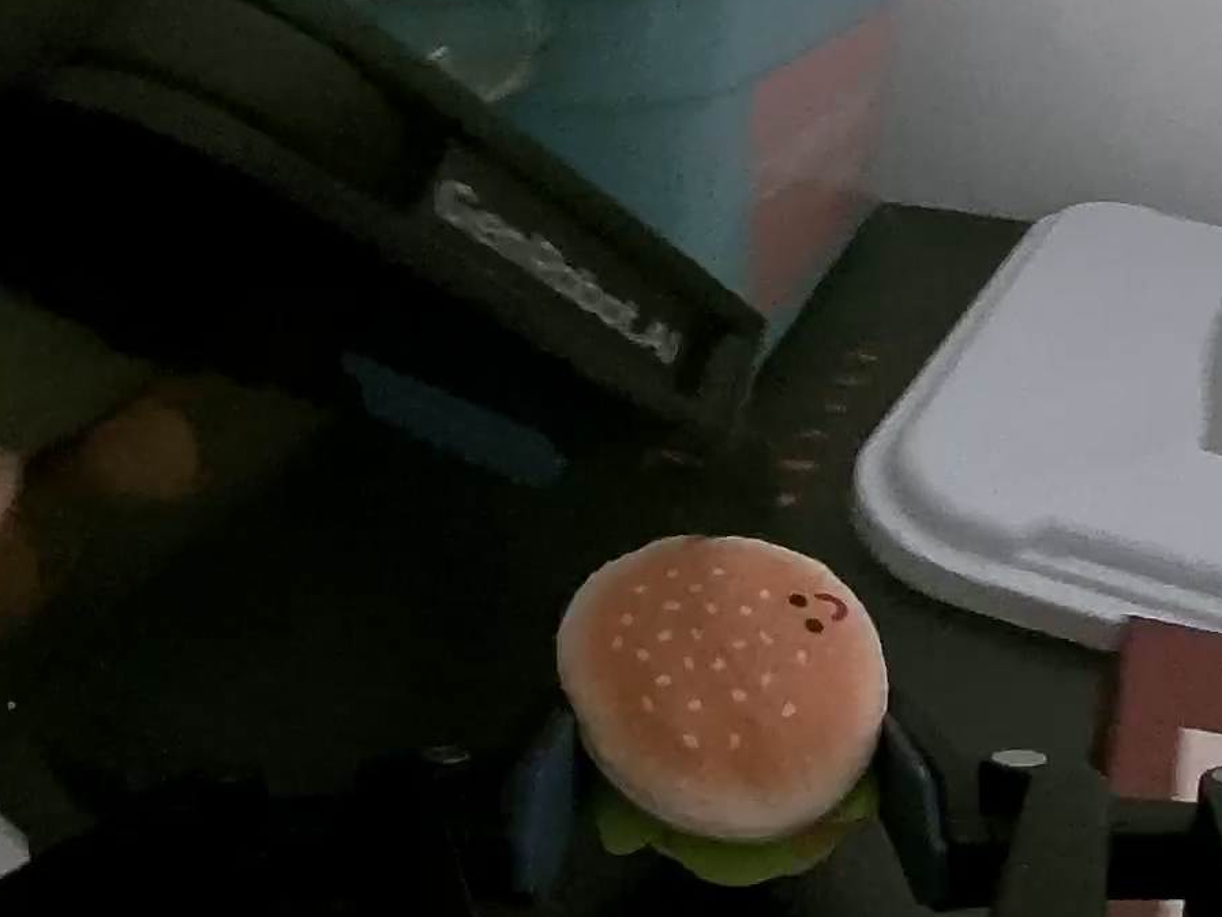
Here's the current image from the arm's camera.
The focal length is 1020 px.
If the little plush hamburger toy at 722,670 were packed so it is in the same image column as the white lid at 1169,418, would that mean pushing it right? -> Yes
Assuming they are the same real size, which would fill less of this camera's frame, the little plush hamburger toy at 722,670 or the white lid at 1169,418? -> The white lid
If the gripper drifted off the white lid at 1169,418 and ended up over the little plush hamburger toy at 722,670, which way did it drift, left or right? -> Left
